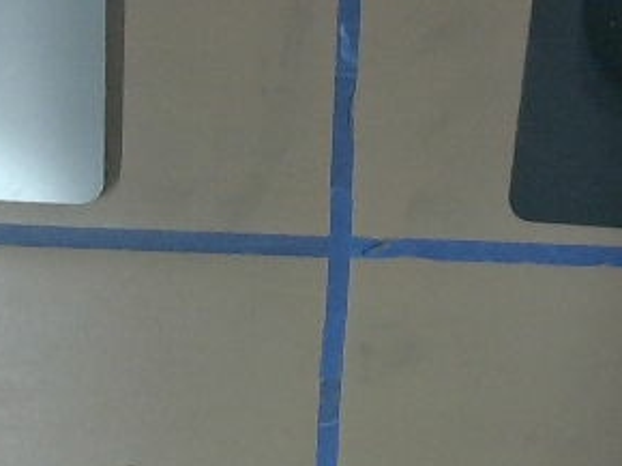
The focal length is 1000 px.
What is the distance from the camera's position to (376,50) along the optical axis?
1.452 feet

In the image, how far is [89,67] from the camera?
1.418 feet

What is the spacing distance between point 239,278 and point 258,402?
0.06 metres

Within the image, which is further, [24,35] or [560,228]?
[560,228]

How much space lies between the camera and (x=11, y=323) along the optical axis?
0.45 m

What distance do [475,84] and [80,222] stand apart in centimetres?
18.5

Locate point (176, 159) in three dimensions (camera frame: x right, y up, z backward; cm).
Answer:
(-5.9, 3.2, -44.4)

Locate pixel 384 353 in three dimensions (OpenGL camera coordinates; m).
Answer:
(0.034, -0.056, -0.461)

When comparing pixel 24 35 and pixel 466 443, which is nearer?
pixel 24 35

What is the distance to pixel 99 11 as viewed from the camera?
1.409 feet

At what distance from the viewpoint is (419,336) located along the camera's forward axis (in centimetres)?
46.1

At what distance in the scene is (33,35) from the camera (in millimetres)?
429

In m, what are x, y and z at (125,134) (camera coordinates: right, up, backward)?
(-0.082, 0.043, -0.441)

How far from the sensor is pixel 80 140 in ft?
1.43

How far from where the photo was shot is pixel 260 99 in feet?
1.45

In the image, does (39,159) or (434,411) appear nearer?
(39,159)

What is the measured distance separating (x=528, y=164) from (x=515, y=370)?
0.10 meters

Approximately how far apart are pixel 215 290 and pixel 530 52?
0.17 meters

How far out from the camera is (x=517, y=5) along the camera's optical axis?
0.44m

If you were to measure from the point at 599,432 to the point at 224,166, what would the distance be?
217 mm

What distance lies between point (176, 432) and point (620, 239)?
0.732 ft
